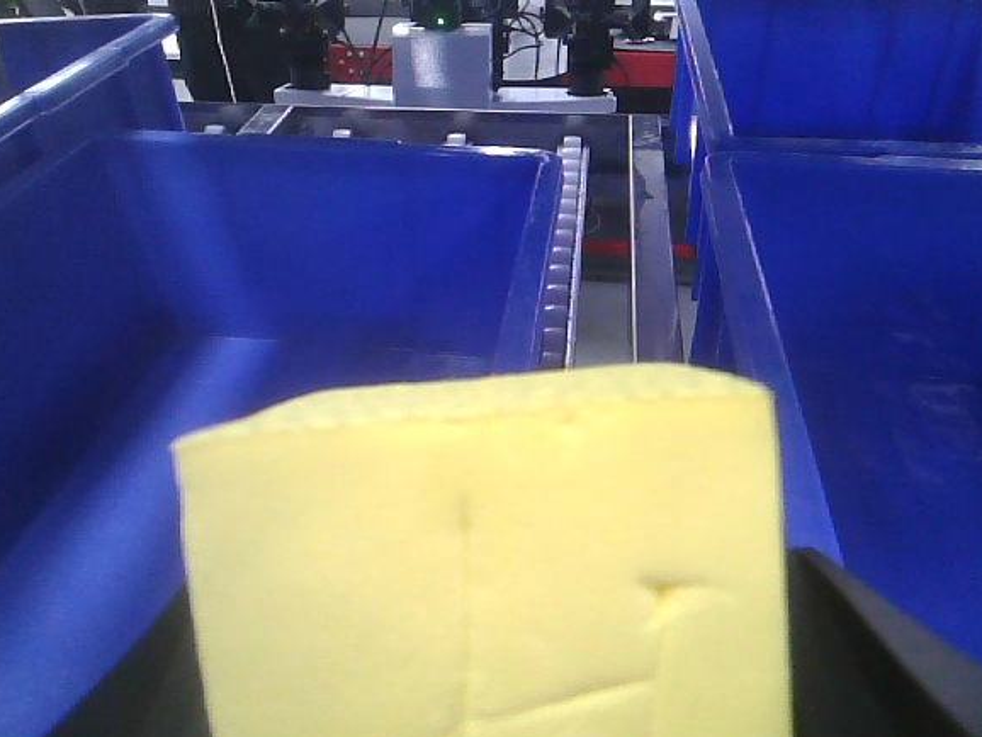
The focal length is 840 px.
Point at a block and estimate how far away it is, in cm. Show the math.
Position in the image: (476, 493)
Edges: (193, 609), (785, 586)
Apparent size = sqrt((785 - 193)^2 + (609 - 586)^2) = 592 px
True size ≈ 5.9 cm
Depth = focal length * true size / apparent size = 840 * 5.9 / 592 = 8.4 cm
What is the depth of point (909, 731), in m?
0.08
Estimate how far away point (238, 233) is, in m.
0.65
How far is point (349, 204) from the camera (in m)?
0.62
